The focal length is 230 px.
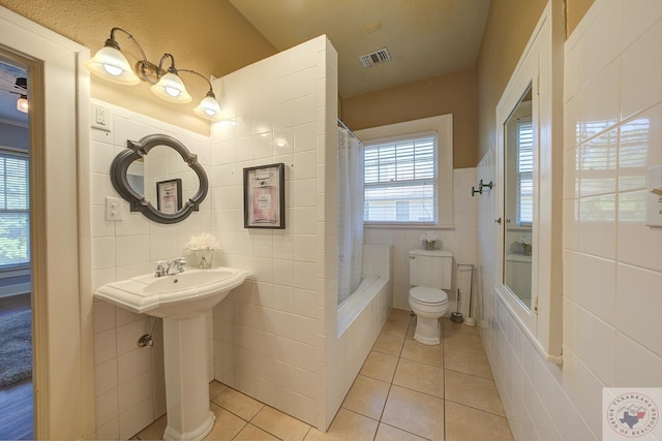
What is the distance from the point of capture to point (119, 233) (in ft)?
4.02

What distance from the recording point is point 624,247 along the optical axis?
1.78 ft

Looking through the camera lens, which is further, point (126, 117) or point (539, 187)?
point (126, 117)

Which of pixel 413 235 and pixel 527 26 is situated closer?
pixel 527 26

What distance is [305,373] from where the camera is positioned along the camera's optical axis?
1341mm

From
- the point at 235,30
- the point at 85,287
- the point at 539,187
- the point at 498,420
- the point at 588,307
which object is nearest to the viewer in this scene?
the point at 588,307

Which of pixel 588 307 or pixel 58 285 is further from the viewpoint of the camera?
pixel 58 285

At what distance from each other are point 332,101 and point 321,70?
167 millimetres

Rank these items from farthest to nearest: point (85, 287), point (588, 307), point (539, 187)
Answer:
point (85, 287) > point (539, 187) > point (588, 307)

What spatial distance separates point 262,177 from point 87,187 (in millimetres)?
821

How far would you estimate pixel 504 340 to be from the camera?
142 cm

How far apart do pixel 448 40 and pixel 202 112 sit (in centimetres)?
228

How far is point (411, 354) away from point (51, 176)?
100 inches

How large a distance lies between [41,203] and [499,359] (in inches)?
103

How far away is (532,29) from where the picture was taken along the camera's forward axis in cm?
100

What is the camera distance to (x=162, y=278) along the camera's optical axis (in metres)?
1.29

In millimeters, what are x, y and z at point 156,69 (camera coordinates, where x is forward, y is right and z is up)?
(1359, -1032, 894)

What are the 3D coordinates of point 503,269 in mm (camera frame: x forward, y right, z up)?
(1481, 1112, -314)

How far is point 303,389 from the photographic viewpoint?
1352 mm

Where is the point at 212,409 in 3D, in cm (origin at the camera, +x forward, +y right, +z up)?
(144, -74, -119)

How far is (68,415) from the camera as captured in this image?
3.45ft

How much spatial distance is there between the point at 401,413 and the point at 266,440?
800 millimetres

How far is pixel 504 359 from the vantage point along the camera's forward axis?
141 centimetres
